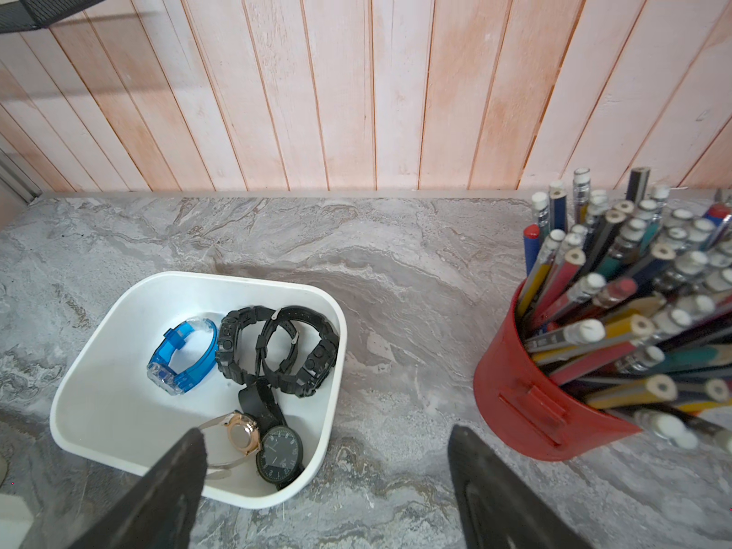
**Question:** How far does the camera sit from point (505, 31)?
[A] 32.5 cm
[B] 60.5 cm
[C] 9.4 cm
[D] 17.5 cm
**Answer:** A

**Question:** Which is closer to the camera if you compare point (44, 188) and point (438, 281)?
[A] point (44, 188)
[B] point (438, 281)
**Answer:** B

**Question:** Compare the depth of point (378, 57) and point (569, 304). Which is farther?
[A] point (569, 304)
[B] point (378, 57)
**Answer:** B

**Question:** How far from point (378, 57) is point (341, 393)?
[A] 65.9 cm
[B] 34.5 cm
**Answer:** B

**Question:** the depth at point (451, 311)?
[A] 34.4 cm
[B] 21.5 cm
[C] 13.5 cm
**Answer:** A

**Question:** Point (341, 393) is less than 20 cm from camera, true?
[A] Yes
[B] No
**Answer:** B

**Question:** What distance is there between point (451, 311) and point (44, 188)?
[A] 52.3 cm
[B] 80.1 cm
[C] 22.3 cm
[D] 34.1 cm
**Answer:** B

